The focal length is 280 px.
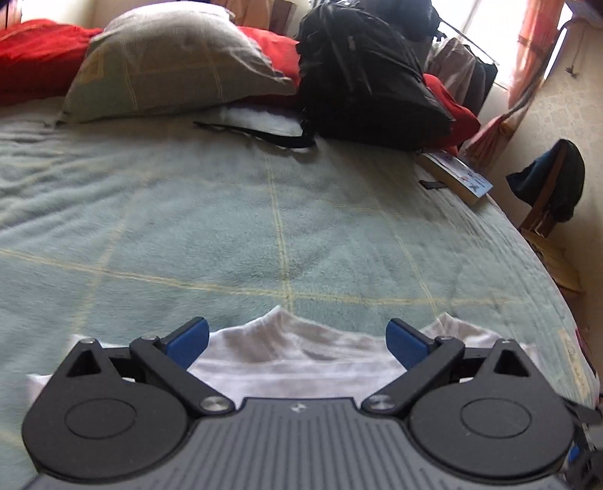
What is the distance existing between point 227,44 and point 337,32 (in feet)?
0.715

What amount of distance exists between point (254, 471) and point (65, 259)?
0.784 feet

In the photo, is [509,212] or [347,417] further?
[509,212]

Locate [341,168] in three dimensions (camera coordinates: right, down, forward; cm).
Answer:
(6.5, -12.5, 44.7)

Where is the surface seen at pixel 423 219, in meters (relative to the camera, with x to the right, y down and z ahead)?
(0.189, -0.041, 0.410)

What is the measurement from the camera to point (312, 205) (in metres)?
0.342

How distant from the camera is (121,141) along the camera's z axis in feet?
1.081

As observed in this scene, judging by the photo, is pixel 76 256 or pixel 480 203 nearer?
pixel 76 256

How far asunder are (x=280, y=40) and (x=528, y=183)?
1.167 meters

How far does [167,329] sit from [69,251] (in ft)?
0.397

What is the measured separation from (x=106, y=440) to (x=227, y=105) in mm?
564

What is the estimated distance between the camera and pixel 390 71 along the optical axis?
0.462m

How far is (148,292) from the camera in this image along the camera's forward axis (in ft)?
0.621

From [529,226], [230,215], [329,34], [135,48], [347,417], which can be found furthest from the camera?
[529,226]

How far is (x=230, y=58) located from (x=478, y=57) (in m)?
1.975

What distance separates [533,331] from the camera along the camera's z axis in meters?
0.313

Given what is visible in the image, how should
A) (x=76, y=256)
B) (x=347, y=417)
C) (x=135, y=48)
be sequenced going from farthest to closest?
(x=135, y=48) → (x=76, y=256) → (x=347, y=417)

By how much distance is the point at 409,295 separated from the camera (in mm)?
273

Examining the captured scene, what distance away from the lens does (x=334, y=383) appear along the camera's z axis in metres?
0.177

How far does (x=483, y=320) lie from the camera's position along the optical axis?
28.5 cm

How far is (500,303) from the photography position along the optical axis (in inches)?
12.67

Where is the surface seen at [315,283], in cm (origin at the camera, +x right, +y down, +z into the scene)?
(1.3, 3.4, 24.8)
